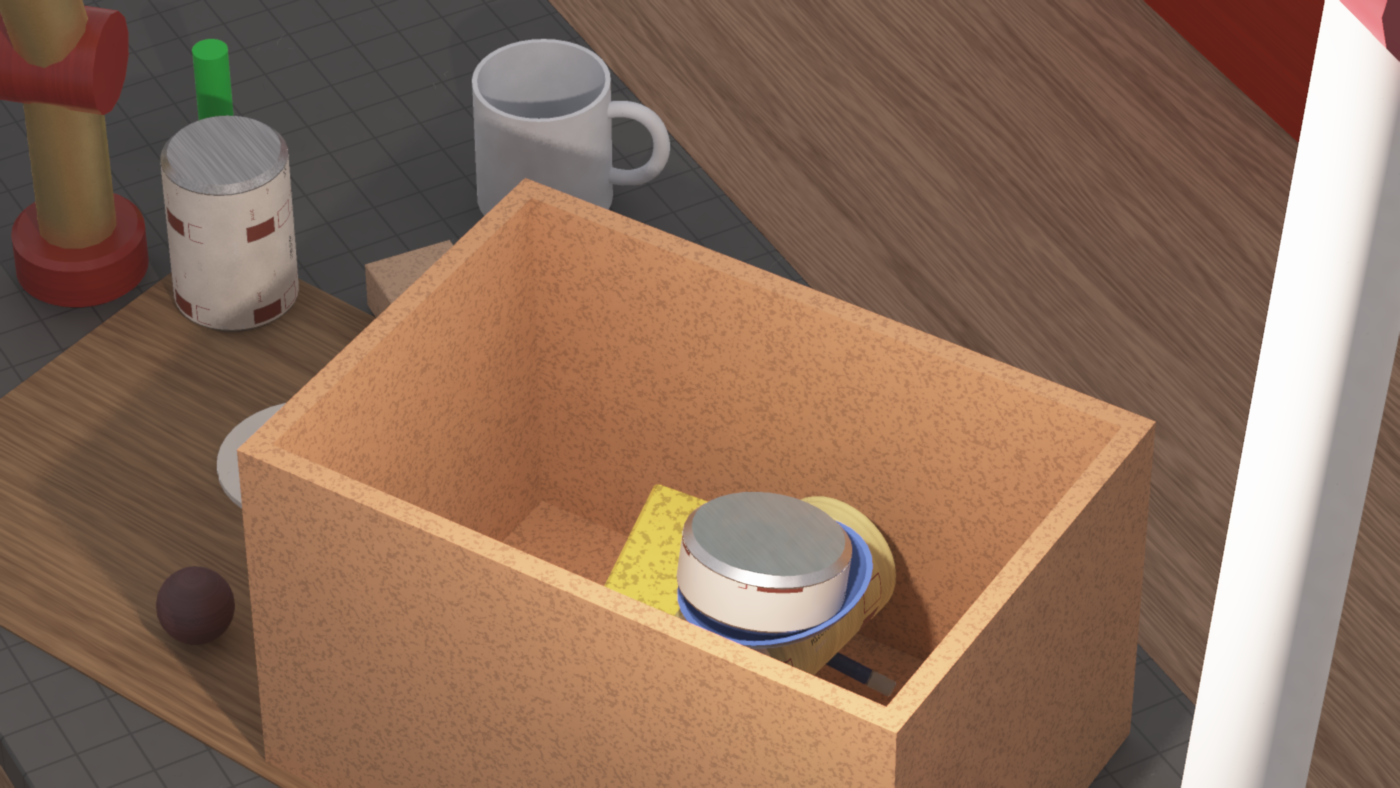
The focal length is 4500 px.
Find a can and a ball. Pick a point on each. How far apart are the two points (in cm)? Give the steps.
Can: pixel (230, 223), depth ≈ 260.4 cm
Ball: pixel (195, 605), depth ≈ 243.0 cm
Gap in the image plane ≈ 21.3 cm
Depth gap = 260.4 - 243.0 = 17.4 cm
Distance = sqrt(gap in the image plane^2 + depth gap^2) = sqrt(21.3^2 + 17.4^2) = 27.5 cm
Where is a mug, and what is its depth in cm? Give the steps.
Location: (553, 124)
Edge pixels: (474, 129), (661, 120)
Apparent span = sqrt((661 - 474)^2 + (129 - 120)^2) = 187 px
Actual span ≈ 11.3 cm
Distance from the camera = focal length * actual span / apparent span = 4500 * 11.3 / 187 = 271.9 cm
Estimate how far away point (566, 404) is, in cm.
248.4
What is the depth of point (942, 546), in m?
2.382
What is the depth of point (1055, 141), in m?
3.926
